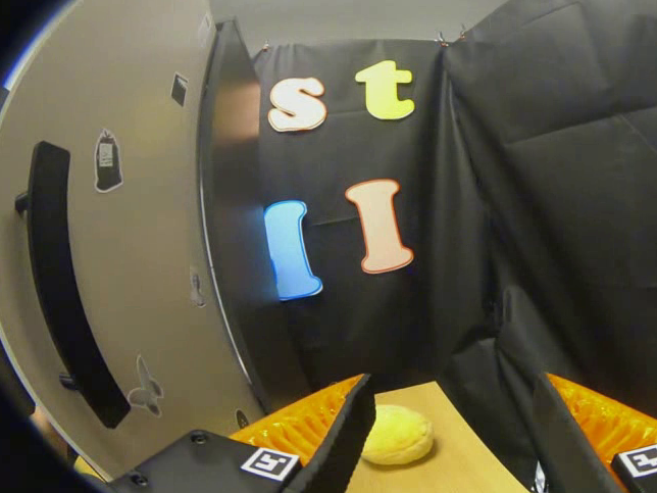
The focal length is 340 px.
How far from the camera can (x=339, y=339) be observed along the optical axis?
32.26 inches

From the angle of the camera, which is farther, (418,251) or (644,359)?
(418,251)

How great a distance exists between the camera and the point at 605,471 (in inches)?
1.69

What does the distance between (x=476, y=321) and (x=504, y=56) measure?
0.786m

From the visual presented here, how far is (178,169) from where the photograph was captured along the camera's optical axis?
313mm

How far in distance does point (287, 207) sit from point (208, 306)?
51.8 cm

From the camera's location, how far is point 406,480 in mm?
394

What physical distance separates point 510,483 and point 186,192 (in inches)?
23.63

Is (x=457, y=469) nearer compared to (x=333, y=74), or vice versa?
(x=457, y=469)

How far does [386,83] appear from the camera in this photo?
2.847 feet

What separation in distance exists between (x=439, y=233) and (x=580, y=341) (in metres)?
0.473

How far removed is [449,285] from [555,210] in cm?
37.4

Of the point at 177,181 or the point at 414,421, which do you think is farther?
the point at 414,421

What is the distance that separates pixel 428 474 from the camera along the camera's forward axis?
1.294ft

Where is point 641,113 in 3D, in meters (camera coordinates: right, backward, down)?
(0.448, -0.286, -0.245)

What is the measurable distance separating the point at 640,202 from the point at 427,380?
0.739m

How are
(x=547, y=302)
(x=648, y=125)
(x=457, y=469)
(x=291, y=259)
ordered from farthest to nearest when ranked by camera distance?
(x=291, y=259) > (x=547, y=302) > (x=457, y=469) > (x=648, y=125)

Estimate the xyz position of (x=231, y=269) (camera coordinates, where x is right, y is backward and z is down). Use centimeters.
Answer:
(-12.0, -38.2, 3.1)

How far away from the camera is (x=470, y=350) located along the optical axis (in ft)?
2.554

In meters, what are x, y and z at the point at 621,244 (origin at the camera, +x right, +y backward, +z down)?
(0.459, -0.366, -0.002)

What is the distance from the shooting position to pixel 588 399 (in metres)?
0.082

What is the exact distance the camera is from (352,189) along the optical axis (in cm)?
84.4

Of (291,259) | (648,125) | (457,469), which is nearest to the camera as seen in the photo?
(648,125)
